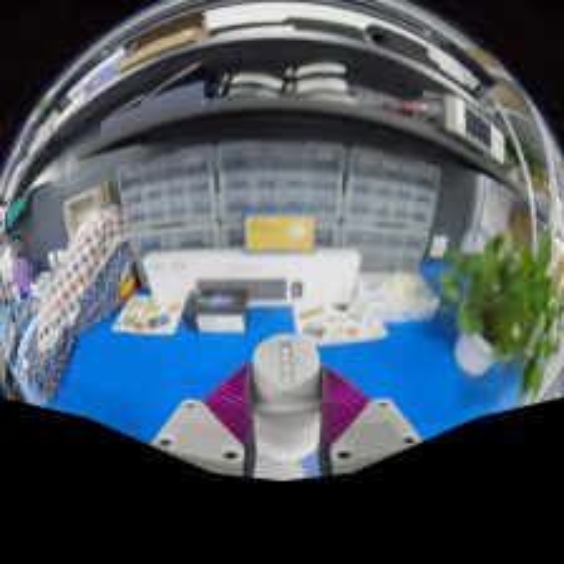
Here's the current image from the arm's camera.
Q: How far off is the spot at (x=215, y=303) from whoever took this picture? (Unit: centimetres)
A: That's 47.5 centimetres.
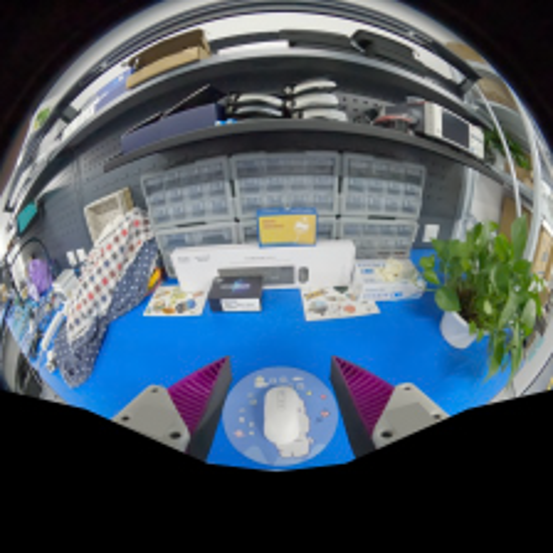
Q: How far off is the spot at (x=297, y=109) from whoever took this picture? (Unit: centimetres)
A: That's 39.5 centimetres.
